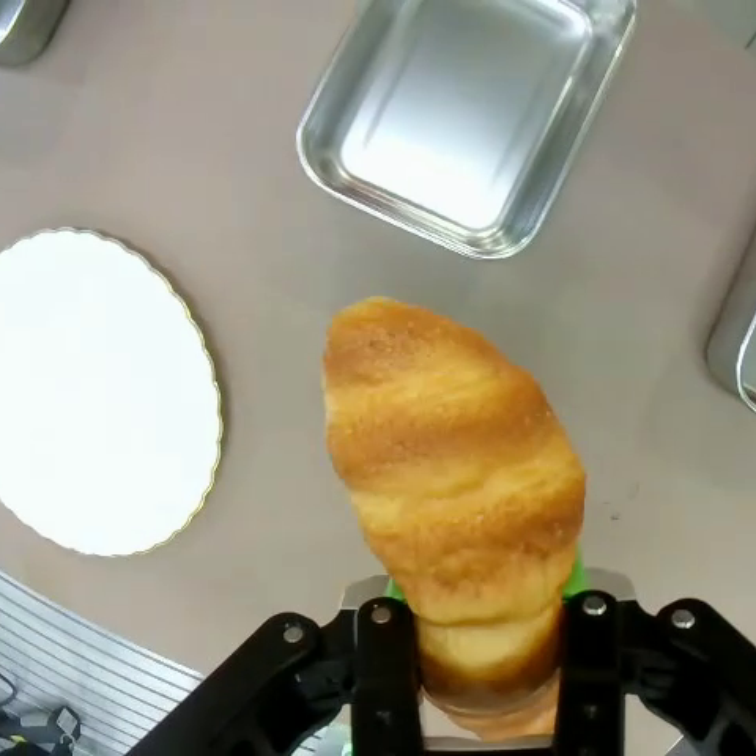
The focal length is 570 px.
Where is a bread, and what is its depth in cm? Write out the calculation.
Pixel: (455, 463)
Endpoints: (366, 534), (571, 449)
Span in pixels = sqrt((571 - 366)^2 + (534 - 449)^2) = 222 px
Actual span ≈ 4.3 cm
Depth = focal length * actual span / span in pixels = 570 * 4.3 / 222 = 11.0 cm
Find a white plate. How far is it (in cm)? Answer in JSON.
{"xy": [88, 397], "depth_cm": 31.5}
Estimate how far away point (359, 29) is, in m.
0.236
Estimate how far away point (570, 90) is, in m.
0.297
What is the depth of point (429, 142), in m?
0.305
